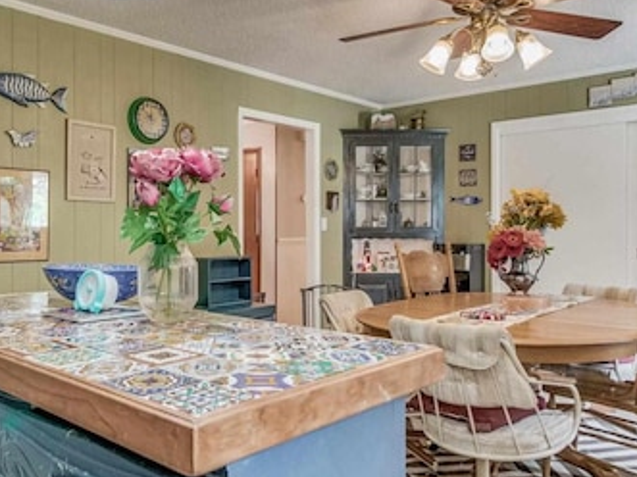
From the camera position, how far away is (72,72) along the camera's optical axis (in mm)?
3440

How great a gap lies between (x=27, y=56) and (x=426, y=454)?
3043 millimetres

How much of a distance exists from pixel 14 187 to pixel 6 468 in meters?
2.63

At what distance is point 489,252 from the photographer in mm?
3306

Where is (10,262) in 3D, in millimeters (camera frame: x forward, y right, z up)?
(3130, -1751, -136)

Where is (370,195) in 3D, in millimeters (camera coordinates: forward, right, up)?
(5838, 471, 414)

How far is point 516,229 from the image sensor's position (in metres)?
3.23

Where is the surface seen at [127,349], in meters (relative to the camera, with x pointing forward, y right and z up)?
(1.06, -0.36, -0.21)

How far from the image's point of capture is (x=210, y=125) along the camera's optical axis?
4.43 m

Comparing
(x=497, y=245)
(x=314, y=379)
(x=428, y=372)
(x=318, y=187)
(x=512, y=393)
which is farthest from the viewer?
(x=318, y=187)

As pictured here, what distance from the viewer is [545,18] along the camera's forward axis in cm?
297

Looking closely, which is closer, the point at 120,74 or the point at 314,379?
the point at 314,379

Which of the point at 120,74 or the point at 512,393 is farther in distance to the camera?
the point at 120,74

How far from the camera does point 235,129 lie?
466cm

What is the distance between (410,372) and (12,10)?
321 centimetres

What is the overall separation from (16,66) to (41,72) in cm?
15

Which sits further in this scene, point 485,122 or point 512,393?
point 485,122

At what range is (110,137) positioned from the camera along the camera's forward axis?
3658 mm

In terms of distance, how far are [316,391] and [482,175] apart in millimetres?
5261

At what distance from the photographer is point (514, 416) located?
2124 millimetres

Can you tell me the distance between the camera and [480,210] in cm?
580

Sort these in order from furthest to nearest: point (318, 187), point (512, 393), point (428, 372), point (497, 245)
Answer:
point (318, 187) → point (497, 245) → point (512, 393) → point (428, 372)

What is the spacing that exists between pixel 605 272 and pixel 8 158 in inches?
187
